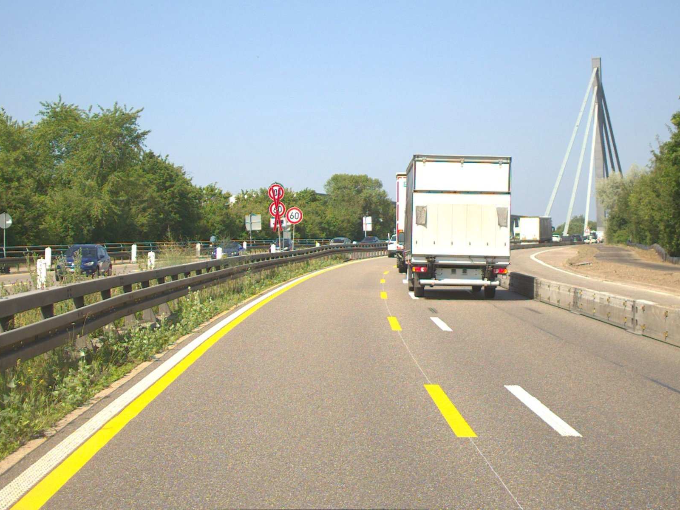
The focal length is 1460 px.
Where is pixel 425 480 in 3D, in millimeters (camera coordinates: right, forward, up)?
(523, 8972, -1382)

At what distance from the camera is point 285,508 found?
315 inches

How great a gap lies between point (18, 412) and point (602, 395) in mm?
5950

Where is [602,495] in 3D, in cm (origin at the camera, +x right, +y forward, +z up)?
(154, 858, -140)

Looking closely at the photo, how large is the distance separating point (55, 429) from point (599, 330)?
45.3ft

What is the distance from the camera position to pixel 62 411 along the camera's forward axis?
38.1 ft

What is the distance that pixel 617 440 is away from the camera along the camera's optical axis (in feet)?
35.8

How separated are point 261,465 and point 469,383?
575 centimetres

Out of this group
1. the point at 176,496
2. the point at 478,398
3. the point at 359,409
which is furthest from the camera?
the point at 478,398

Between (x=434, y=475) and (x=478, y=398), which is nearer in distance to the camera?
(x=434, y=475)

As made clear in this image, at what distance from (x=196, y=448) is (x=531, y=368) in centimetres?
714

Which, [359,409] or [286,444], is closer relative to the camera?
[286,444]

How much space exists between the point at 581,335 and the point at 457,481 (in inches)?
524

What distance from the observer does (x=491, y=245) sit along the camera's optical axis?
109ft

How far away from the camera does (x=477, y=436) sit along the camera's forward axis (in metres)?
11.0

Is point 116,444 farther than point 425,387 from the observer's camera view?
No

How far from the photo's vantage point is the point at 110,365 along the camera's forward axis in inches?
584

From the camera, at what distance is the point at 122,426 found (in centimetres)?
1124

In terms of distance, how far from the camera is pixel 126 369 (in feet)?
49.9

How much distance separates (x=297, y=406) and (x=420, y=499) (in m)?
4.51

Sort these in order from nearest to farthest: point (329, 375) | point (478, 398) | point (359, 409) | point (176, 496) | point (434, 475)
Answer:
point (176, 496) < point (434, 475) < point (359, 409) < point (478, 398) < point (329, 375)

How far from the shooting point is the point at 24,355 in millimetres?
12120

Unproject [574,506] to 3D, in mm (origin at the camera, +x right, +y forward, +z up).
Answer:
(1309, 8160, -1395)
